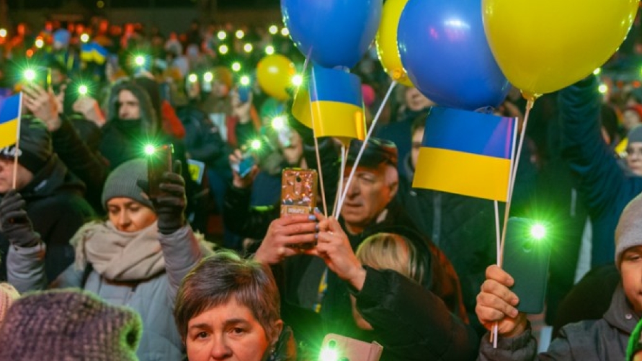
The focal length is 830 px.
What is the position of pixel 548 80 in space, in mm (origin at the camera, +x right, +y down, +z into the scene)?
(725, -317, 2638)

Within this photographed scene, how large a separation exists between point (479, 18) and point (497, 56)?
1.09ft

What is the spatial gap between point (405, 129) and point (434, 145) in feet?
12.1

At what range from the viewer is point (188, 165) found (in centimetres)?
469

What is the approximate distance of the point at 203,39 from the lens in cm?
2233

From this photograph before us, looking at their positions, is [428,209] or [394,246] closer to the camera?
[394,246]

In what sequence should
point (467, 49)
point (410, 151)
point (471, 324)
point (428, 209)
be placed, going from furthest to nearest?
1. point (410, 151)
2. point (428, 209)
3. point (471, 324)
4. point (467, 49)

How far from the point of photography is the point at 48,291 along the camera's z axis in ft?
4.70

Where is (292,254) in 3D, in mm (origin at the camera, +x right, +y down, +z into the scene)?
(-100, 261, 2928)

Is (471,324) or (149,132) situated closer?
(471,324)

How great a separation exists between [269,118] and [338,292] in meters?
4.42

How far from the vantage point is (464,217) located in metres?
4.75

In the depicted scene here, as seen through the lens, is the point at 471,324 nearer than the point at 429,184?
No

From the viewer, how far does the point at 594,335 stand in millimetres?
2607

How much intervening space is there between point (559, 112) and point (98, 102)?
5.45 meters

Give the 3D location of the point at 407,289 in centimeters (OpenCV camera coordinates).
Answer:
(28, 36, 270)

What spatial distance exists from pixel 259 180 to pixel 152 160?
9.03 feet

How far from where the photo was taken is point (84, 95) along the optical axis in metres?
7.51

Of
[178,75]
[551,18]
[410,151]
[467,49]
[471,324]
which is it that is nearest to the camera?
[551,18]

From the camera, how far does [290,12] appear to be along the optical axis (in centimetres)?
370

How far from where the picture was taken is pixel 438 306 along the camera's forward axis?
278 centimetres

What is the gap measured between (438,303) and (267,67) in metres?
5.99

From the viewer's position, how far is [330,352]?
2315mm
